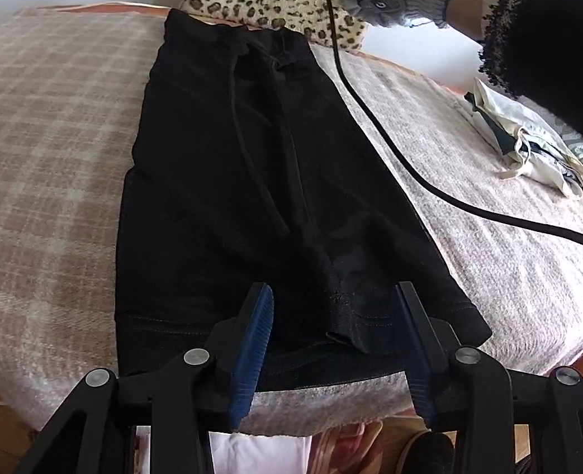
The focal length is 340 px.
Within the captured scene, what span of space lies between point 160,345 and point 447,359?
4.66 inches

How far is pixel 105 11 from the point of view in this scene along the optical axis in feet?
1.490

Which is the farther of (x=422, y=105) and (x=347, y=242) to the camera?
(x=422, y=105)

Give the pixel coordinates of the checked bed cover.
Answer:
(4, 145)

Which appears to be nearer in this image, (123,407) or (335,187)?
(123,407)

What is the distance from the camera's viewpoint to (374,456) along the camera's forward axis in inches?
17.57

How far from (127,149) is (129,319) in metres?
0.142

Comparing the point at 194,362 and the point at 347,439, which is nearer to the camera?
the point at 194,362

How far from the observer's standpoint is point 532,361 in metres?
0.220

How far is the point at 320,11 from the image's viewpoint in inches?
22.01

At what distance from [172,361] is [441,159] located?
37.4cm

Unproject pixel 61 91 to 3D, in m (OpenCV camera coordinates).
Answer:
(-0.230, -0.131, 0.259)

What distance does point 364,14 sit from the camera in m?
0.239

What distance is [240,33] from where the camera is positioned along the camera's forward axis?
444mm

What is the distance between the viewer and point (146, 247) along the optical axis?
173mm

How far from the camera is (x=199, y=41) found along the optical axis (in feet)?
1.244

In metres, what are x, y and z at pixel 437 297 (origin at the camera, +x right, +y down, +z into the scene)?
(0.093, 0.040, 0.206)

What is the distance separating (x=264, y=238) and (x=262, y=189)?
0.041m
